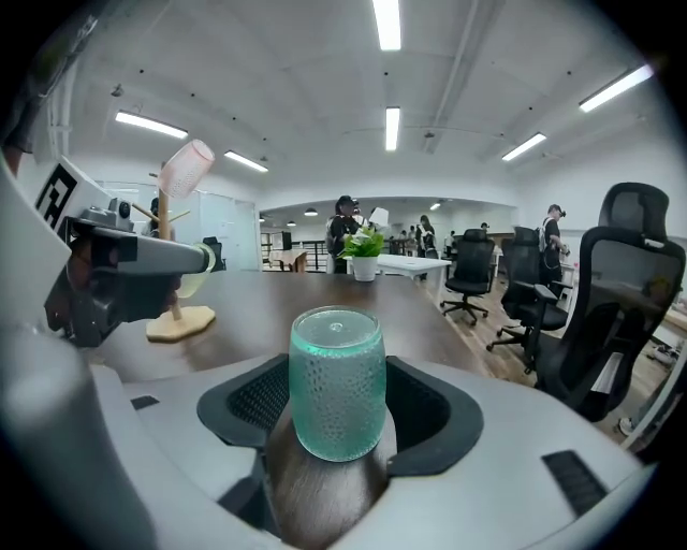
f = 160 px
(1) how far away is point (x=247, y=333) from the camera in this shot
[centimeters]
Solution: Approximately 25.9 centimeters.
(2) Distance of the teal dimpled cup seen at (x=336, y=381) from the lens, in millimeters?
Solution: The depth is 74 millimeters.
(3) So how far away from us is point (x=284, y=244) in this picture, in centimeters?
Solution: Point (x=284, y=244) sits about 377.3 centimeters away.
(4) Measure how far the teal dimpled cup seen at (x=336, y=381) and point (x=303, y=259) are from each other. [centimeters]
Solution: It comes to 434.0 centimeters.
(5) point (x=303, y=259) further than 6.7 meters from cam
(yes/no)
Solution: no
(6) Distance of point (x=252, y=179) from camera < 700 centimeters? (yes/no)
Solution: yes
